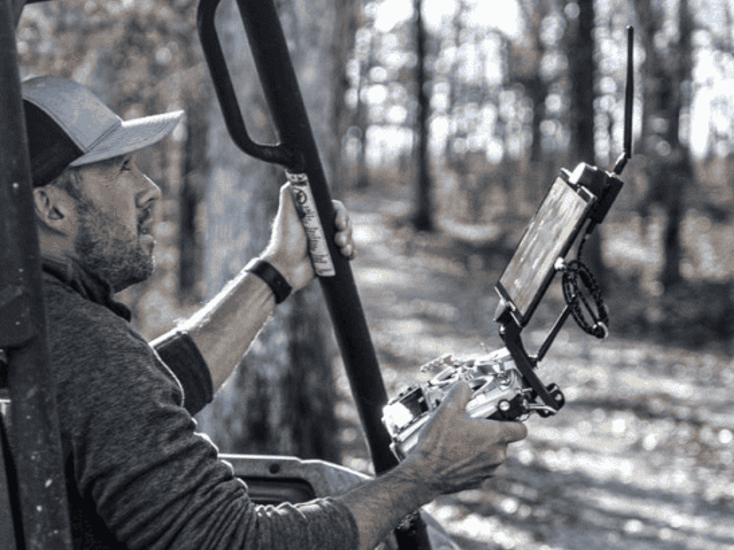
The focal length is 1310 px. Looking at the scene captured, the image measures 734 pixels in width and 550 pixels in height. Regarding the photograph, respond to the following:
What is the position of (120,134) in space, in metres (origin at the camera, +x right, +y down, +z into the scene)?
(-0.46, -0.26, 2.44)

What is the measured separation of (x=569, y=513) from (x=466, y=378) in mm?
6281

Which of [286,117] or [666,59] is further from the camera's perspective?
[666,59]

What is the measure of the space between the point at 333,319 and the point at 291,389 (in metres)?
4.82

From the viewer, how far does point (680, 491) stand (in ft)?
30.4

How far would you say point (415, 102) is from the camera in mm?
30353

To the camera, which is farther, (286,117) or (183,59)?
(183,59)

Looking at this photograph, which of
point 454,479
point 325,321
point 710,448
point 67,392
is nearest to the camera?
point 67,392

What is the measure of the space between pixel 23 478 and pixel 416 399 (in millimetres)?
1002

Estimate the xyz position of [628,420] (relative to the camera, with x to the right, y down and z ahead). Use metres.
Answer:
(2.37, 1.33, 12.00)

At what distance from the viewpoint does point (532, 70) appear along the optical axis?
96.9ft

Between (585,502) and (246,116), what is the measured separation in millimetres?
3627

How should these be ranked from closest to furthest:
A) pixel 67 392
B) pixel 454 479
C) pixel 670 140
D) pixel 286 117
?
1. pixel 67 392
2. pixel 454 479
3. pixel 286 117
4. pixel 670 140

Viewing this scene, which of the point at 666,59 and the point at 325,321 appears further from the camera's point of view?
the point at 666,59

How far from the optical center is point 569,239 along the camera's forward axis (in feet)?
8.30

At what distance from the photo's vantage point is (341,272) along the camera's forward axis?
309cm

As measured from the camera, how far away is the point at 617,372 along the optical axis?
582 inches

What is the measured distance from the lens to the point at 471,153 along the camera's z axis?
3891 centimetres

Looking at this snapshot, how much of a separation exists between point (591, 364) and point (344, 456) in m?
6.62

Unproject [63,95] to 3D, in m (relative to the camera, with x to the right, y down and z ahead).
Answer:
(-0.56, -0.33, 2.39)

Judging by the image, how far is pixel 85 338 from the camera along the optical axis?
2.17m

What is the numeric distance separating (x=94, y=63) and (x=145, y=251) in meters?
10.0

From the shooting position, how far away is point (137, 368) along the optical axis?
217 cm
